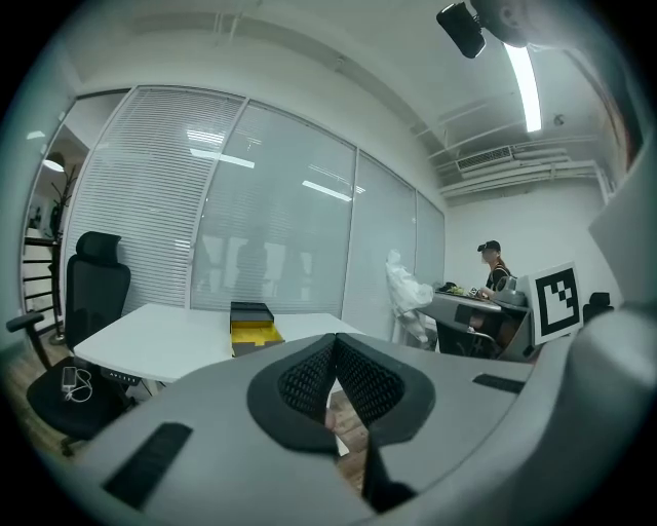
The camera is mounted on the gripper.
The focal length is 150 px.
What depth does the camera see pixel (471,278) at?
198.8 centimeters
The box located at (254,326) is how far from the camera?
64.6 centimeters
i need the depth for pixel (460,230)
221.0 centimeters
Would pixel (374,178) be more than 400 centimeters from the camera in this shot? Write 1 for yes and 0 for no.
0
